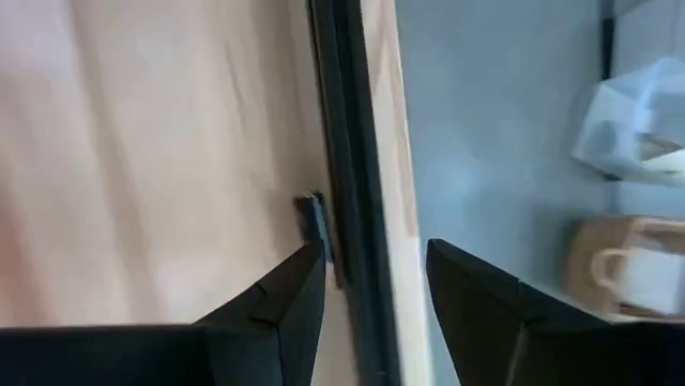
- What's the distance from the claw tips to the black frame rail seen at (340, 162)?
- approximately 0.063 meters
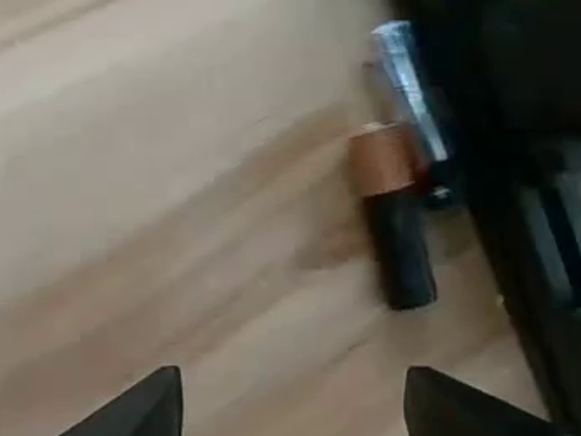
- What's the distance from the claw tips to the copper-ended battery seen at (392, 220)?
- approximately 0.060 meters
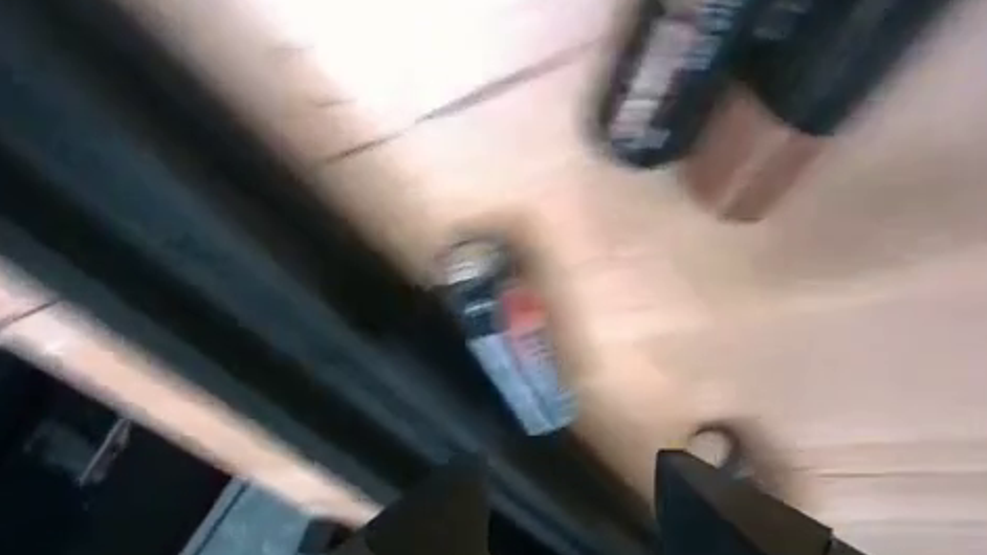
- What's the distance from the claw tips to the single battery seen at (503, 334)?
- approximately 0.032 meters
